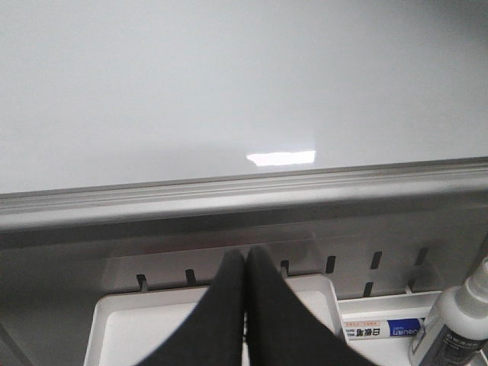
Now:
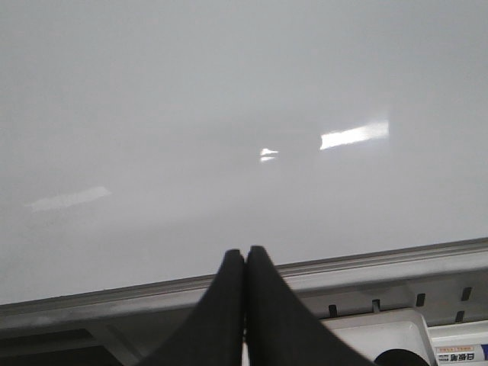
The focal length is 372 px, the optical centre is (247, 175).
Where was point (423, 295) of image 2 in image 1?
[333, 258]
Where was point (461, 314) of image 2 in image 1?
[369, 287]
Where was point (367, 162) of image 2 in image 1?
[287, 69]
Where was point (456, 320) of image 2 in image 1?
[364, 294]
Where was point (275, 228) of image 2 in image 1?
[175, 135]
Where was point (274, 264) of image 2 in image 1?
[170, 179]
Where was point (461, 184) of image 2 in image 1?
[381, 103]
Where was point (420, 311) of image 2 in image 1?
[330, 279]
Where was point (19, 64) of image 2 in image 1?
out of view
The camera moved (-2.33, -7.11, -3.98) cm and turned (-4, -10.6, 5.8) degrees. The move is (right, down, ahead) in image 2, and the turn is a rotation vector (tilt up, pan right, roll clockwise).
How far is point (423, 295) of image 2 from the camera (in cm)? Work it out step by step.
Match in image 1: (333, 258)
Lens distortion: small
With the camera's turn undone = (333, 258) rotated by (4, 10.6, -5.8) degrees = (415, 222)
Disparity in y = 222 - 295 = -73 px
Pixels from centre = 222 - 175 = 47 px
Depth = (focal length * move down - pixels from centre * move ahead) / disparity = (372 * (-7.11) - 47 * (-3.98)) / (-73) = (-2644.92 - (-187.06)) / (-73) = -2457.86 / (-73) = 33.7 cm
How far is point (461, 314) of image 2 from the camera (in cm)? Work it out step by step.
Match in image 1: (369, 287)
Lens distortion: small
With the camera's turn undone = (369, 287) rotated by (4, 10.6, -5.8) degrees = (458, 250)
Disparity in y = 250 - 314 = -64 px
Pixels from centre = 250 - 175 = 75 px
Depth = (focal length * move down - pixels from centre * move ahead) / disparity = (372 * (-7.11) - 75 * (-3.98)) / (-64) = (-2644.92 - (-298.5)) / (-64) = -2346.42 / (-64) = 36.7 cm
